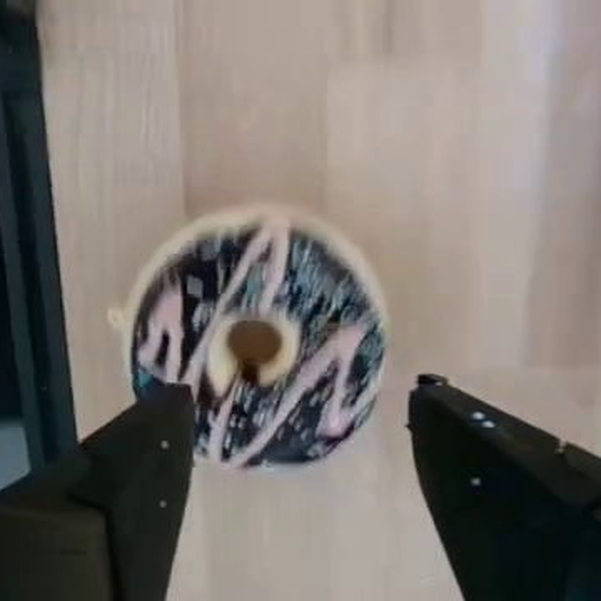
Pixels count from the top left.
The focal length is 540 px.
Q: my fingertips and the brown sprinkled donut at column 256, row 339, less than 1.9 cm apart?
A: No.
